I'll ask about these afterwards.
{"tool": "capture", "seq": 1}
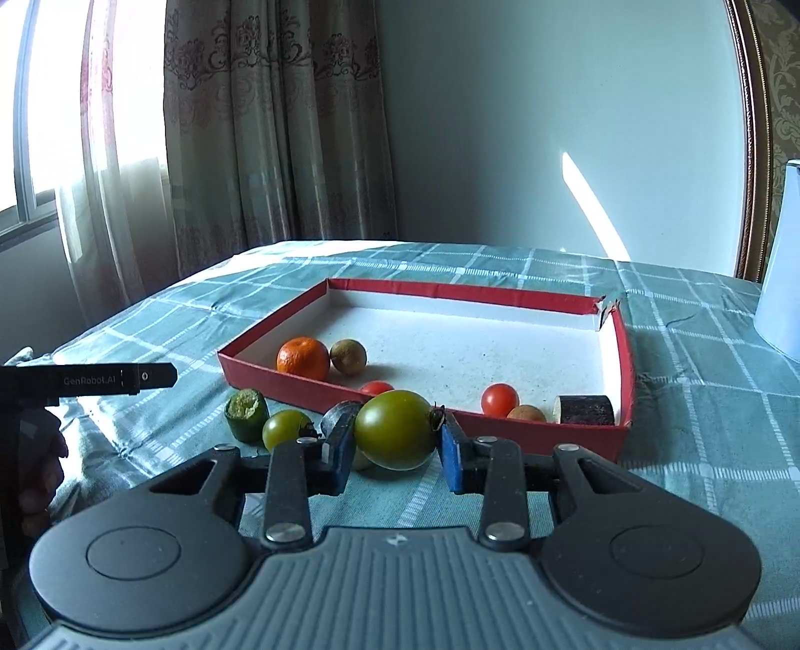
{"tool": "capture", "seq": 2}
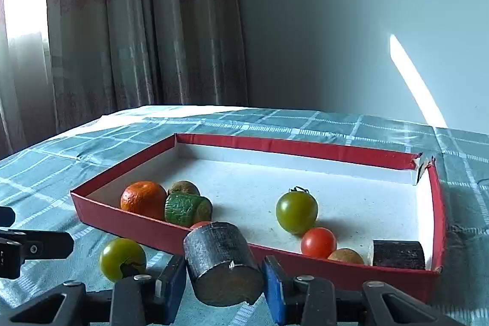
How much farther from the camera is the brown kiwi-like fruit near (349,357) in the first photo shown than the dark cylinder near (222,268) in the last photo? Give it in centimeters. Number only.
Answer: 18.7
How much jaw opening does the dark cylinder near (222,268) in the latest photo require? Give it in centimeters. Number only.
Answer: 2.5
